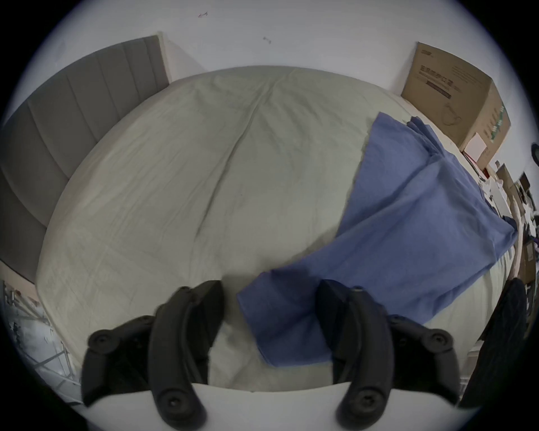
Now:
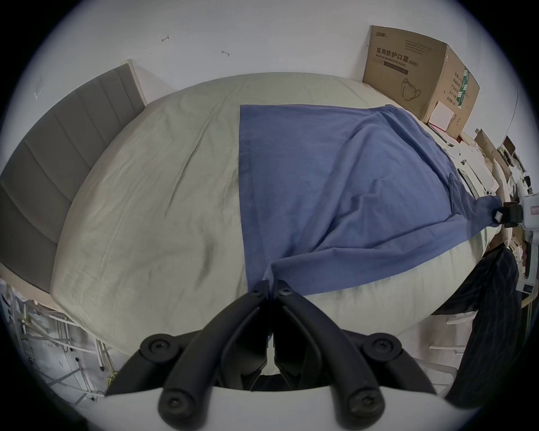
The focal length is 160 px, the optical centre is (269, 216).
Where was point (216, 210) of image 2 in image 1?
[297, 243]
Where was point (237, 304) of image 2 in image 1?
on the gripper
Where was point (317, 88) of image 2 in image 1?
[369, 96]
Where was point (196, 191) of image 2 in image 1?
[255, 201]
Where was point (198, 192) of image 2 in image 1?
[259, 203]
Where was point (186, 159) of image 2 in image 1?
[231, 144]
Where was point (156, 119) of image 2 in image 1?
[183, 94]
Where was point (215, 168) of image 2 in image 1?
[283, 168]
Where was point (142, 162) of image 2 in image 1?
[160, 139]
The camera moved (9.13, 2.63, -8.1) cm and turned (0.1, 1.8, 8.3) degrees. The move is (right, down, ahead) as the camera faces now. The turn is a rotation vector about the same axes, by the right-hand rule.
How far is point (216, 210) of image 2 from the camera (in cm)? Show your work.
Match in image 1: (297, 243)
Lens distortion: small
Corrected for the turn = (297, 243) rotated by (-0.1, -1.8, -8.3) degrees = (295, 239)
Shift in x = 295 − 216 = 79 px
Pixels from centre = 295 − 269 = 26 px
Depth = (focal length × move right − pixels from centre × move ahead) / shift = (160 × 9.13 − 26 × (-8.1)) / 79 = (1460.8 − (-210.6)) / 79 = 1671.4 / 79 = 21.2 cm
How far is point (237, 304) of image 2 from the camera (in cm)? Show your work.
Match in image 1: it moves with the camera, so can't triangulate
Estimated depth ≈ 7.6 cm
